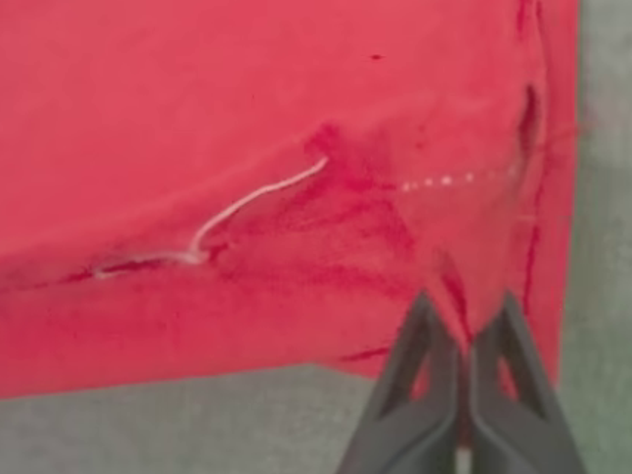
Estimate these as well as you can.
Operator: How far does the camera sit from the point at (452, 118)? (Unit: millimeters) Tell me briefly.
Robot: Approximately 162 millimeters.
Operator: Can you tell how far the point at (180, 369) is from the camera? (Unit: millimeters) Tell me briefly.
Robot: Estimated at 180 millimeters.
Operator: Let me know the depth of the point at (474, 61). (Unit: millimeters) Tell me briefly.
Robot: 170 millimeters.
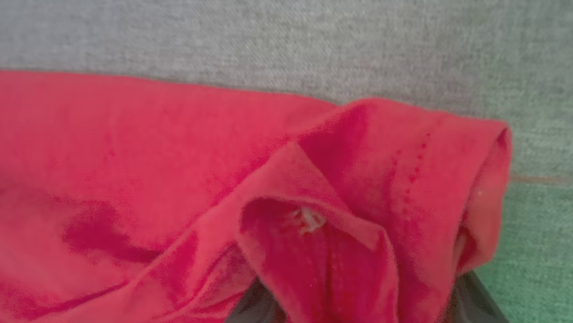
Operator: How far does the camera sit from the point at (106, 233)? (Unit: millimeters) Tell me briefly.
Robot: Approximately 132 millimeters.
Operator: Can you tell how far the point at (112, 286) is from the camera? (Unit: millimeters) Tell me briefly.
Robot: Estimated at 127 millimeters.
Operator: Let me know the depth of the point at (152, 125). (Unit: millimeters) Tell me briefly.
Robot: 125 millimeters.
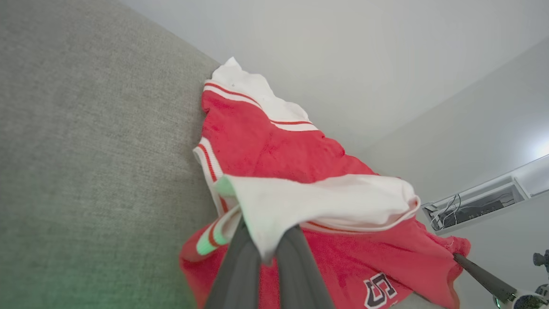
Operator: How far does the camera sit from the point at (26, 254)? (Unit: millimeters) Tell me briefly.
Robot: Approximately 96 millimeters.
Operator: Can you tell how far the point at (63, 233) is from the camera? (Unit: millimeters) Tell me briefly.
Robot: Estimated at 109 millimeters.
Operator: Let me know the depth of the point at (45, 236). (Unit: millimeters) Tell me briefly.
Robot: 105 millimeters.
